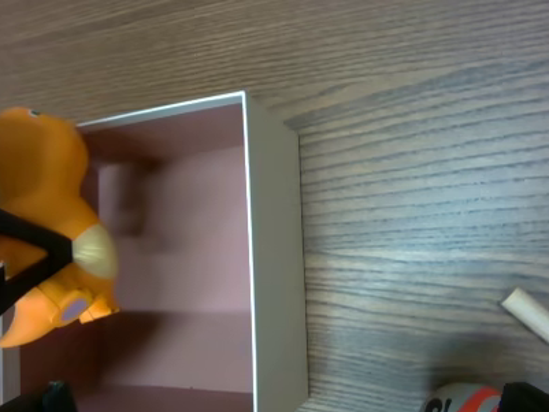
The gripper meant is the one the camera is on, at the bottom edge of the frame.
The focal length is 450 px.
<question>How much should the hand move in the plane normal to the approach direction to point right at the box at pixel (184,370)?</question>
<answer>7.7 centimetres left, then 16.4 centimetres down</answer>
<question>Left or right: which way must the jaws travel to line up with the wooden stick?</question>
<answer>Right</answer>
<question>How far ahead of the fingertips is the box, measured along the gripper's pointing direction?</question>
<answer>20.5 centimetres</answer>
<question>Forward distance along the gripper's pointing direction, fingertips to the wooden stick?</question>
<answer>14.2 centimetres</answer>
